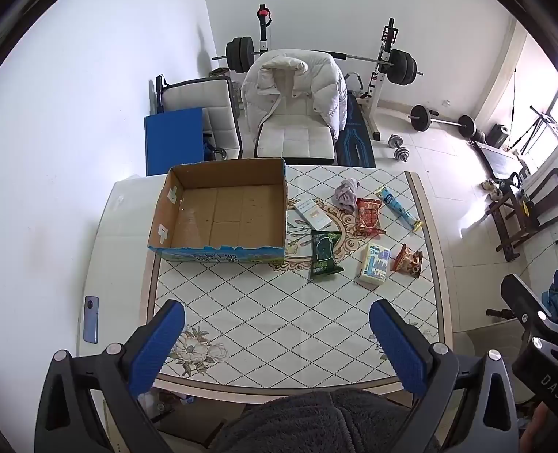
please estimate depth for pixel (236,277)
About 21.5 inches.
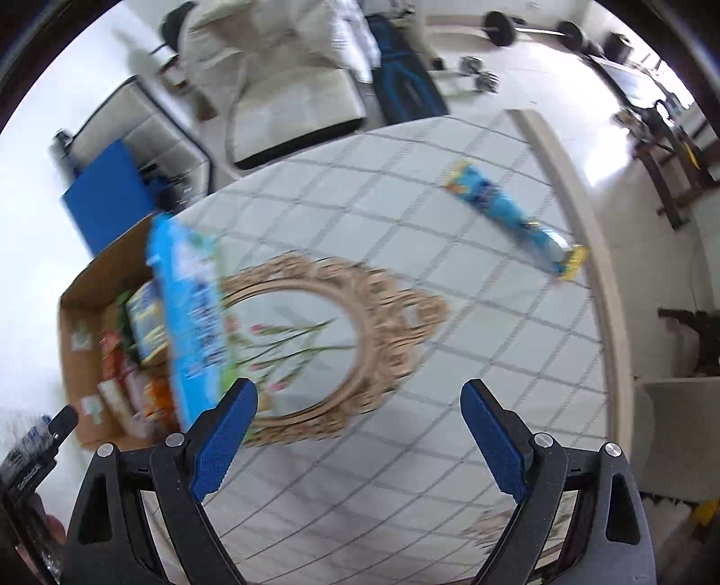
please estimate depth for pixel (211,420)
About 3.2 inches.
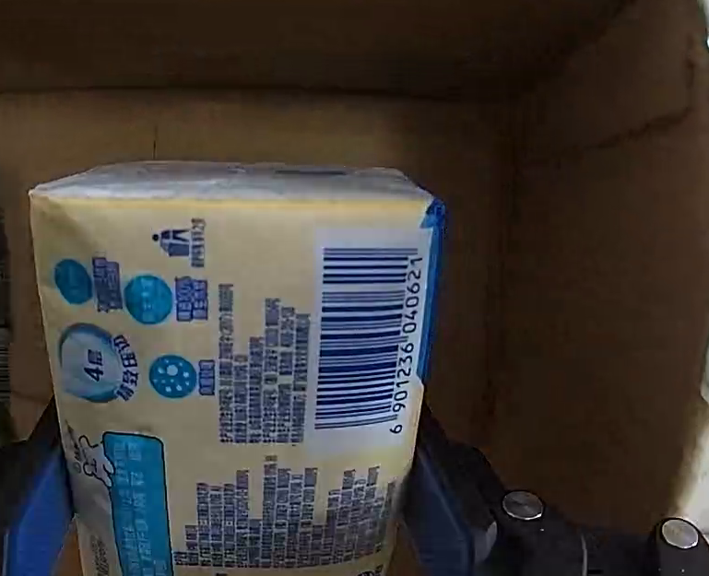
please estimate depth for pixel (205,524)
About 3.5 inches.
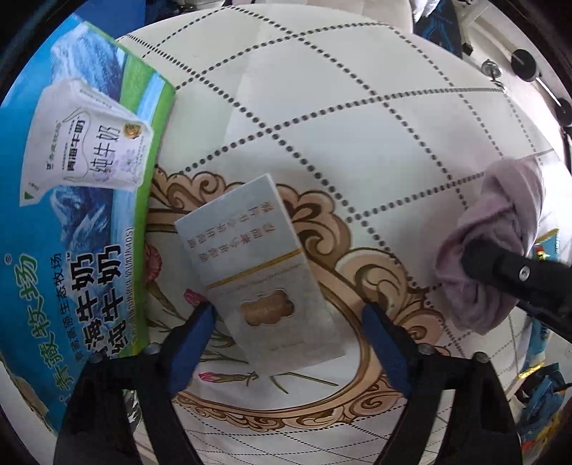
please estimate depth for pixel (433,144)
About 3.3 inches.
